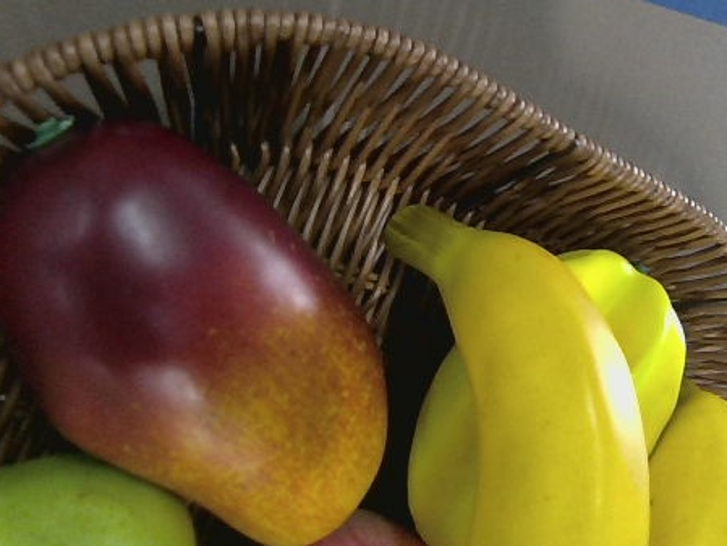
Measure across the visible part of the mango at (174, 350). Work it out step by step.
True size ≈ 6.3 cm
Edges: (97, 456), (276, 213)
Apparent size = √((276 - 97)² + (456 - 213)²) = 302 px
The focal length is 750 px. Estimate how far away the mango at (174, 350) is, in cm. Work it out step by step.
Depth = focal length · true size / apparent size = 750 · 6.3 / 302 = 15.6 cm
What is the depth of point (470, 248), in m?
0.196
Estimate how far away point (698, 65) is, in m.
0.278
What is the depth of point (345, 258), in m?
0.226
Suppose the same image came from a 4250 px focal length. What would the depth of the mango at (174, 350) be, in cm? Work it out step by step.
Depth = focal length · true size / apparent size = 4250 · 6.3 / 302 = 88.7 cm
